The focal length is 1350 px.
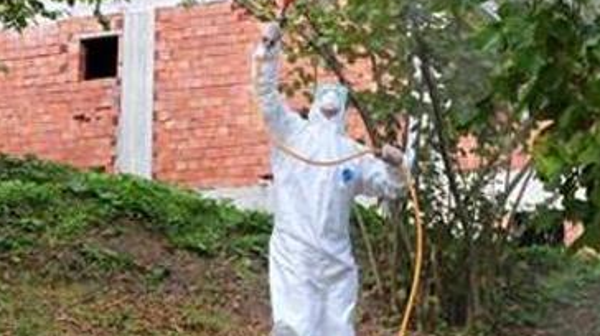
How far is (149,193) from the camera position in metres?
9.75

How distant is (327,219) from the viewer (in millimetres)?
5838

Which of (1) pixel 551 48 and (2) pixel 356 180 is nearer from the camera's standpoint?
(1) pixel 551 48

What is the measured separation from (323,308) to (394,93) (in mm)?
2147

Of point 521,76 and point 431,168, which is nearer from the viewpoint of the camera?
point 521,76

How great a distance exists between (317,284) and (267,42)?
1092 millimetres

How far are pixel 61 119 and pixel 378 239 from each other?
19.2ft

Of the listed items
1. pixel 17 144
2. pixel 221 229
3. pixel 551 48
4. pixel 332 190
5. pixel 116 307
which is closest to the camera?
pixel 551 48

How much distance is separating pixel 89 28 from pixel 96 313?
20.7ft

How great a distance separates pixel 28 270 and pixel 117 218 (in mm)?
1302

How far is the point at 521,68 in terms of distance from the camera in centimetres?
289

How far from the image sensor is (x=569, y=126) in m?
2.90

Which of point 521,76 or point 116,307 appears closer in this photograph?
point 521,76

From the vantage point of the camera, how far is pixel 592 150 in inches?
112

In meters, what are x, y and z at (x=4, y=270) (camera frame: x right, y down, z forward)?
(-1.71, 0.59, 7.98)

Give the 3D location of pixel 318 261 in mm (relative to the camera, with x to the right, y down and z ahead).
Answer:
(83, 400, 5848)

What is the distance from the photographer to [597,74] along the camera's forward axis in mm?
2887

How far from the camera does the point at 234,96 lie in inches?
488

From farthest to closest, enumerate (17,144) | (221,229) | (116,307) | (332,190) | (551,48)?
(17,144), (221,229), (116,307), (332,190), (551,48)

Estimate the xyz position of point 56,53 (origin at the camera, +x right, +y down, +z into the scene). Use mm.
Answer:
(-2397, -1135, 13505)

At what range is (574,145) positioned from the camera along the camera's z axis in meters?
2.89

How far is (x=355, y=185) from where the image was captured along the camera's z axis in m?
5.88

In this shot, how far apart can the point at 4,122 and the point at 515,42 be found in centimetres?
1131
